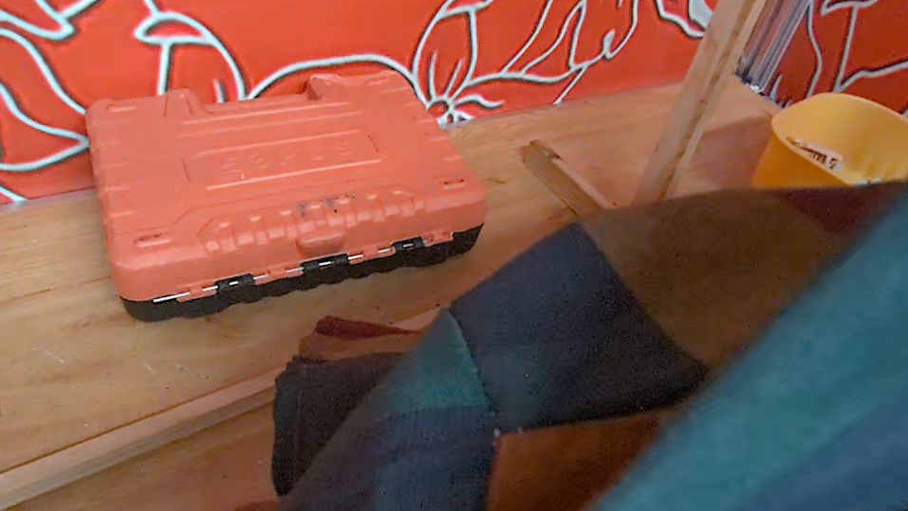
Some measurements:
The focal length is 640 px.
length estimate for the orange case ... 10.2 inches.
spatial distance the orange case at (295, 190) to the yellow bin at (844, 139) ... 22.1 inches.
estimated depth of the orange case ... 17.5 inches.
